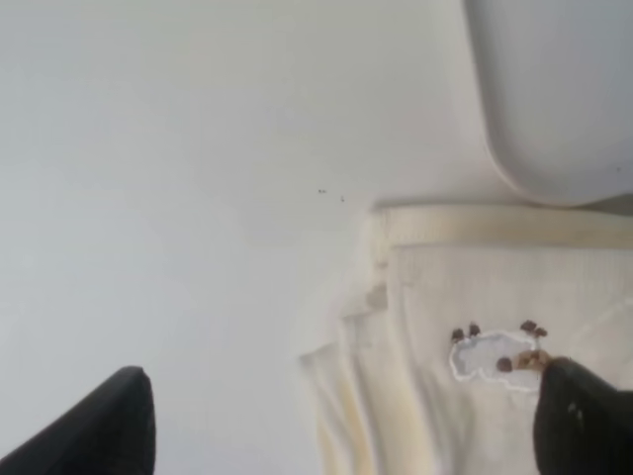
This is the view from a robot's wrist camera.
camera depth of the spot at [591, 428] (inches): 3.6
closest between the spot at [569, 443] and the spot at [384, 336]: spot at [569, 443]
direct distance the spot at [384, 336]–the spot at [381, 142] (inches): 3.2
the spot at [381, 142] depth from viewpoint (inches): 9.5
depth of the spot at [51, 182] (inches): 9.6
